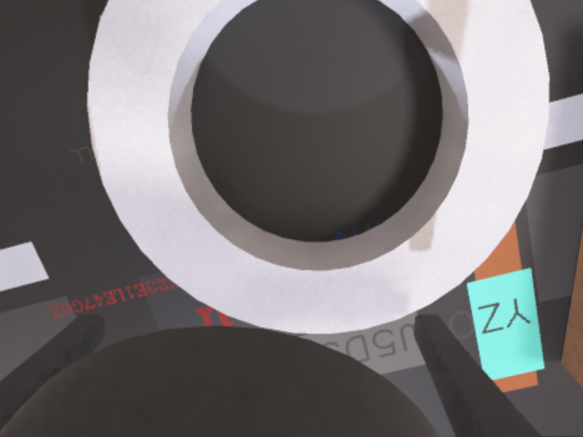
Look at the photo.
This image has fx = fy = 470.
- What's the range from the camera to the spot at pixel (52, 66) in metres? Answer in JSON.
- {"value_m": 0.141}
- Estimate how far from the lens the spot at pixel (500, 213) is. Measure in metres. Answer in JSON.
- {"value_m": 0.123}
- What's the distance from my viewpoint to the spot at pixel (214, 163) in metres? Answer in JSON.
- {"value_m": 0.147}
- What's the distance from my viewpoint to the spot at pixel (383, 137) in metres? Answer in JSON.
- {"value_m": 0.142}
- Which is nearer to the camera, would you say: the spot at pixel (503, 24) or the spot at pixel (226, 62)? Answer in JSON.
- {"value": "spot at pixel (503, 24)"}
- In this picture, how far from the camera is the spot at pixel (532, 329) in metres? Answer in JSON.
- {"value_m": 0.159}
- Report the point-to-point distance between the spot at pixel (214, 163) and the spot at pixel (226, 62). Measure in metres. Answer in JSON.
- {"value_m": 0.030}
